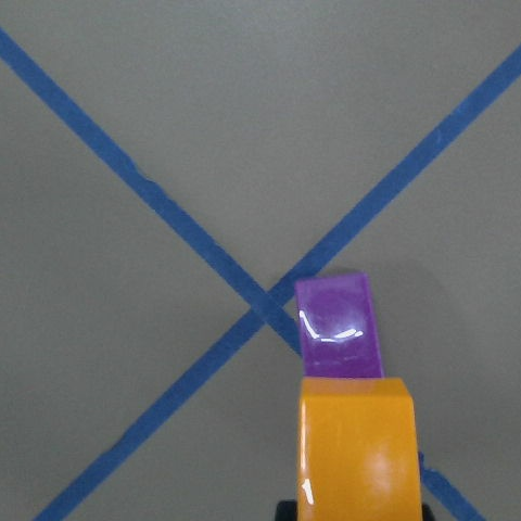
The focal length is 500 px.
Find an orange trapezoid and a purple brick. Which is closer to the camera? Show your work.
Orange trapezoid: pixel (357, 445), depth ~ 14.4 cm
Purple brick: pixel (339, 326), depth ~ 20.2 cm
Comparison: 14.4 < 20.2
Closer: orange trapezoid
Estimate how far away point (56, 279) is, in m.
0.234
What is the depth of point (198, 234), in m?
0.231
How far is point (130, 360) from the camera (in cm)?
23.4
